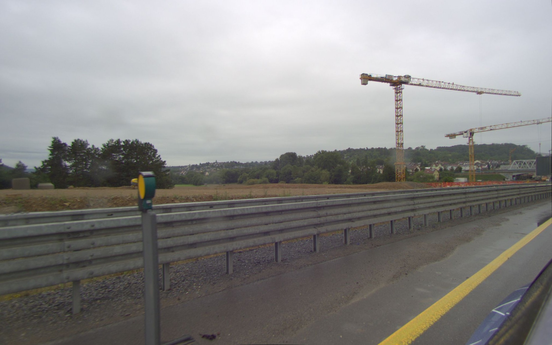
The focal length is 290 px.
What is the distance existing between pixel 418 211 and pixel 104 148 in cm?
8301

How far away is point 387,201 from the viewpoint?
23.8ft

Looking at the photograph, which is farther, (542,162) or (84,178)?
(84,178)

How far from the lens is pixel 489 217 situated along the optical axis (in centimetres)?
1009

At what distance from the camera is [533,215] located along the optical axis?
10.5 m

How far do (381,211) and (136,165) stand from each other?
76760mm

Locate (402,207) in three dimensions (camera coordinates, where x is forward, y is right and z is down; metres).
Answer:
(7.58, 3.47, 0.98)

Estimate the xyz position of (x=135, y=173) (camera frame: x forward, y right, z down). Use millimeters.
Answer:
(74118, -35422, 1004)

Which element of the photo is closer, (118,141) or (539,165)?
(539,165)

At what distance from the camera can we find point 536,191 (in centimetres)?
1769

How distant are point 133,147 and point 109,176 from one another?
33.1 ft

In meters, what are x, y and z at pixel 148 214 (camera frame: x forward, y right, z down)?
(10.36, -4.50, 1.58)

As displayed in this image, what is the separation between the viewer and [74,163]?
71.2 meters

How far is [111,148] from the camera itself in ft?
243

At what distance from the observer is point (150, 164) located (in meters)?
75.0

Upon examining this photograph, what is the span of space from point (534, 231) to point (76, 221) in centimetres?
1308

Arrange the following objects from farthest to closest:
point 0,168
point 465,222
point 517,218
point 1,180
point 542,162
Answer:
point 0,168 → point 1,180 → point 542,162 → point 517,218 → point 465,222

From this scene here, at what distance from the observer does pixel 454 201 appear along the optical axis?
32.0 ft

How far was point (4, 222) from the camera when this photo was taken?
9.31 feet

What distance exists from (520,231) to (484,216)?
3.24m

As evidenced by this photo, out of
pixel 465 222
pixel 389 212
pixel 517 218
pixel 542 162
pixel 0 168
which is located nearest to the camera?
pixel 389 212

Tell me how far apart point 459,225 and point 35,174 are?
91.5 metres

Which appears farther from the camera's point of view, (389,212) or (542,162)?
(542,162)
